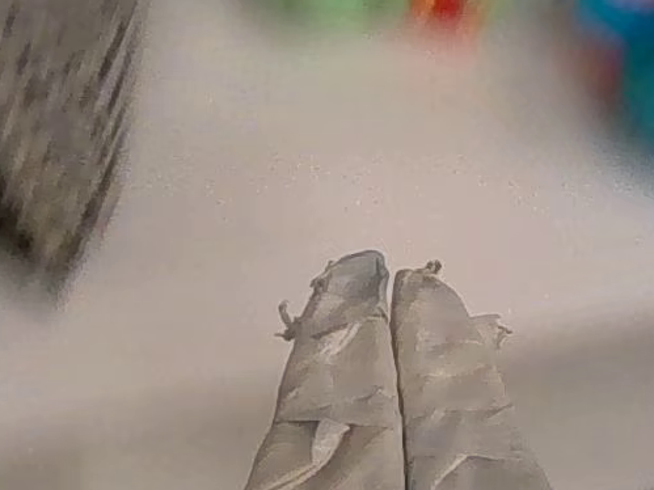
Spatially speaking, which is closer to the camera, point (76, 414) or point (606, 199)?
point (76, 414)

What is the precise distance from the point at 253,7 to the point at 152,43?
7.2 centimetres

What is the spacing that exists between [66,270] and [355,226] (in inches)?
5.96

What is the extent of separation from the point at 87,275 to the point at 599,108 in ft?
1.055

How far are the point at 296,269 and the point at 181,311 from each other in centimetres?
6.3

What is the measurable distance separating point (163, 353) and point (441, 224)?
16.5 centimetres

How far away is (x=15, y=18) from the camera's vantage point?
1.039 feet

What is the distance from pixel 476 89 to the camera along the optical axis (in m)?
0.530

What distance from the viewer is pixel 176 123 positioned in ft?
1.601

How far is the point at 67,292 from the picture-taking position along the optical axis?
16.27 inches

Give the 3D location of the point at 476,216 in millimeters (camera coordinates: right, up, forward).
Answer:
(81, 14, 469)

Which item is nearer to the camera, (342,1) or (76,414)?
(76,414)

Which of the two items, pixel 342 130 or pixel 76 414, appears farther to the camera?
pixel 342 130

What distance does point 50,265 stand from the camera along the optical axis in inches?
15.97

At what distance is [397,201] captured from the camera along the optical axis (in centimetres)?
47.0

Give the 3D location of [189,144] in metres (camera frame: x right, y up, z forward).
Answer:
(-0.077, 0.055, 0.480)

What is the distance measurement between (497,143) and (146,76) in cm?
21.0

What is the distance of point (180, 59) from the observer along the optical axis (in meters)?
0.521

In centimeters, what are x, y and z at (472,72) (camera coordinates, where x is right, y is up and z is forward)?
(9.0, 10.5, 53.8)

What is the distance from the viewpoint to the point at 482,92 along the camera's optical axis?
529 millimetres

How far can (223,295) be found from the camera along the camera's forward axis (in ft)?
1.385
